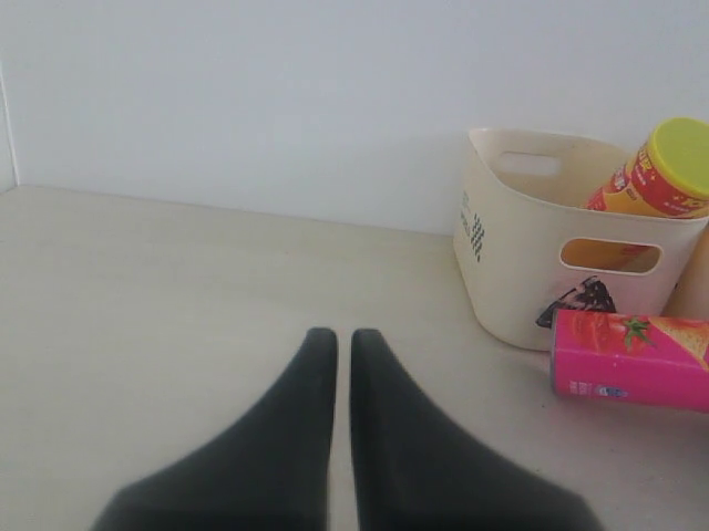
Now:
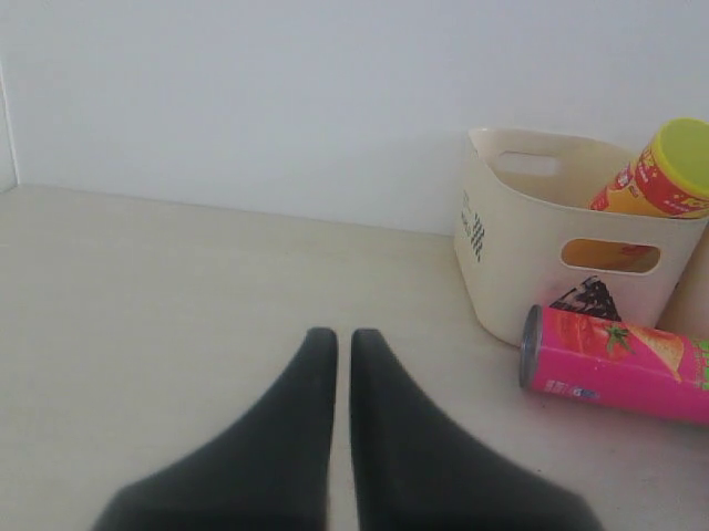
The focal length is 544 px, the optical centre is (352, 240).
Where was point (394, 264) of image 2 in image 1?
[394, 265]
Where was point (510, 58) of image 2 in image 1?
[509, 58]
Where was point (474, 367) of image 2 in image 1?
[474, 367]
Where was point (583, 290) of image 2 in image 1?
[582, 290]
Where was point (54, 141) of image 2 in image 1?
[54, 141]
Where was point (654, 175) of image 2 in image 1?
[652, 178]
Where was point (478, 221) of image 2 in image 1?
[477, 221]
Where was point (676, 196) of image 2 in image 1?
[675, 197]
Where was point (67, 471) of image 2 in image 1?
[68, 472]
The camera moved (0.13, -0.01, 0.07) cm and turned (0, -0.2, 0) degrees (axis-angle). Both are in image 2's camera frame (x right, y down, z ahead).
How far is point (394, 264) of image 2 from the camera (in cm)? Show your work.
Match in image 1: (394, 265)
Lens distortion: small
Corrected for the turn = (394, 265) rotated by (0, 0.2, 0) degrees = (396, 265)
Parallax in x = 396 - 394 = 2 px, too small to triangulate
Estimated depth ≈ 57.5 cm
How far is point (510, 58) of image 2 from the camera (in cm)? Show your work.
Match in image 1: (509, 58)
Lens distortion: small
Corrected for the turn = (509, 58) rotated by (0, 0.2, 0) degrees = (511, 58)
Parallax in x = 511 - 510 = 1 px, too small to triangulate
Estimated depth ≈ 55.0 cm
